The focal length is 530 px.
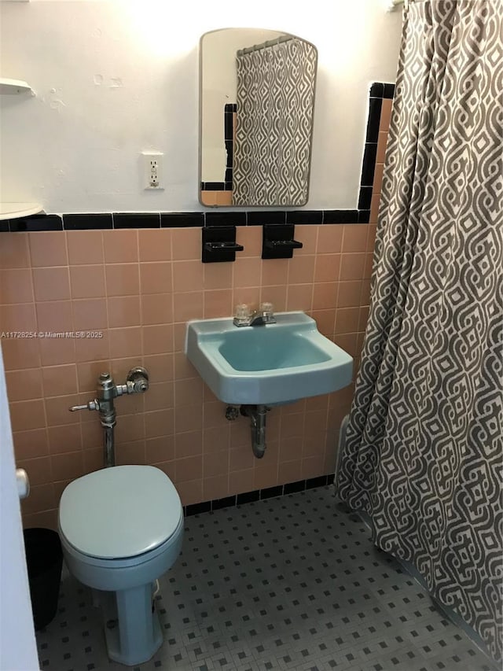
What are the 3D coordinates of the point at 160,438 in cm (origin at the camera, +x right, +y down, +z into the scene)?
(-34, 38, 195)

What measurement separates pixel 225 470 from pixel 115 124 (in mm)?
1337

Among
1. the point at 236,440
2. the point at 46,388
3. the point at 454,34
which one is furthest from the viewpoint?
the point at 236,440

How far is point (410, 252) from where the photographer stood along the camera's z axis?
5.63 feet

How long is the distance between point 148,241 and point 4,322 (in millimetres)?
504

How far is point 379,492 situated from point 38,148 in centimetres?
160

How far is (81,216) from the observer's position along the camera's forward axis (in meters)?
1.60

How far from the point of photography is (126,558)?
1.34 m

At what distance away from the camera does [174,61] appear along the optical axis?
1.57 metres

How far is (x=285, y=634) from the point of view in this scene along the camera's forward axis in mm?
1639

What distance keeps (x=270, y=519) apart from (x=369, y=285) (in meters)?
1.03

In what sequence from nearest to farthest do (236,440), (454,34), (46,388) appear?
(454,34) < (46,388) < (236,440)

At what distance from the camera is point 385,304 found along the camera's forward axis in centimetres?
183

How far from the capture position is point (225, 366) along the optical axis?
1604 mm

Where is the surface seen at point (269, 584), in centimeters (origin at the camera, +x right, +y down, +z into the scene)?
(6, 86, 182)

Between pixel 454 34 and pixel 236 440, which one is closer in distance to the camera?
pixel 454 34

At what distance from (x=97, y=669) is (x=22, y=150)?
1.49 meters

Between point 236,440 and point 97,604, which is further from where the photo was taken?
point 236,440

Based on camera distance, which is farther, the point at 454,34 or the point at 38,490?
the point at 38,490

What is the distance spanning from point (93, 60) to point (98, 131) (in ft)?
0.62

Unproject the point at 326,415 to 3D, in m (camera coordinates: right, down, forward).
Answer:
(0.32, 0.34, 2.22)

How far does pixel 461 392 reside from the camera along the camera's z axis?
156 cm

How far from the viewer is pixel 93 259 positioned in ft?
5.40
